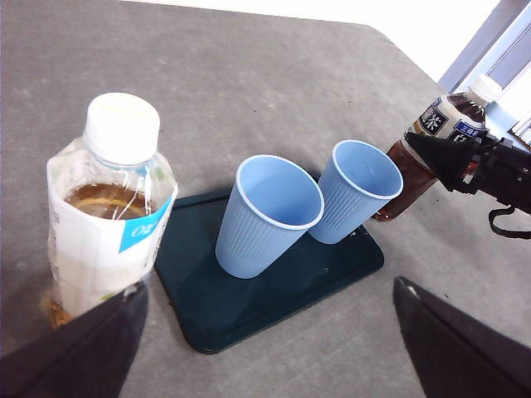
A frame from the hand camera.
Teleop check — nudging the hand 3 centimetres forward, would it still be short of the bottle at x=113, y=186?
a: No
b: Yes
-> b
Before grasping the tray at x=221, y=308, does the gripper need to go left?
a: No
b: Yes
-> b
What's the sideways correction so the jaws line up with the bottle at x=113, y=186?
a: 7.6 centimetres to the left
b: 7.6 centimetres to the right
-> a
How much up-down offset separates the bottle at x=113, y=186 from the TCP's approach line in the tool frame?
-> 1.4 centimetres up
how far till the fingertips are even with the tray at x=221, y=308
a: 10.1 centimetres
b: 66.2 centimetres
c: 35.4 centimetres
d: 18.9 centimetres
-> d
